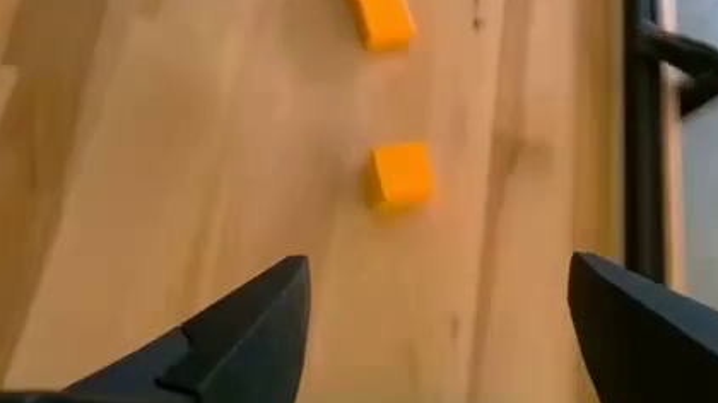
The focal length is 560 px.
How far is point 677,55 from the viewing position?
35.1 centimetres

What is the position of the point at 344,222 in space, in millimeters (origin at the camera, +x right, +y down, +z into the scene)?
(-8, 12, 311)

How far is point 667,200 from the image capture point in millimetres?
341

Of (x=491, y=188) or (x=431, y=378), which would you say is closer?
(x=431, y=378)

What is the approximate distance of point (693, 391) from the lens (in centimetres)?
6.7

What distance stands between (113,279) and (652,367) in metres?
0.261

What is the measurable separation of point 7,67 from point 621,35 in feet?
1.272

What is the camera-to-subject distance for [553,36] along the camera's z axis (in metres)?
0.373

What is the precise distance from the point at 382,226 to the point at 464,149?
73 mm

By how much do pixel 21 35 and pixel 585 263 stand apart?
0.316 metres

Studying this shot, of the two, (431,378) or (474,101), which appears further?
(474,101)

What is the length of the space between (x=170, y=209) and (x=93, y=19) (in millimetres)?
117

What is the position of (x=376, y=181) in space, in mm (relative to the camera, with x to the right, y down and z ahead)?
(10, -10, 291)

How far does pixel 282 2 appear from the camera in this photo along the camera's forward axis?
33.7 centimetres

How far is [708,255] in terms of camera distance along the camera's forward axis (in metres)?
1.355

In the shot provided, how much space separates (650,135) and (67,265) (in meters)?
0.351

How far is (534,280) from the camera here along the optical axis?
32.5 cm

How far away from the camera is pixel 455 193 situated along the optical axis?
32.9cm

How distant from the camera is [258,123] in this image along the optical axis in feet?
1.034

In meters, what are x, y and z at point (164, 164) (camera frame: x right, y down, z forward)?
(-0.102, -0.020, 0.299)

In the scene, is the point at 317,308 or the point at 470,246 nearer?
the point at 317,308

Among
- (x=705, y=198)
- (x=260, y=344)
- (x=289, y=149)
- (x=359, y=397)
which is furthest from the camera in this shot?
(x=705, y=198)

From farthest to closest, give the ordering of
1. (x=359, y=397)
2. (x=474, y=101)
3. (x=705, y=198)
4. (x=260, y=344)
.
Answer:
(x=705, y=198) → (x=474, y=101) → (x=359, y=397) → (x=260, y=344)
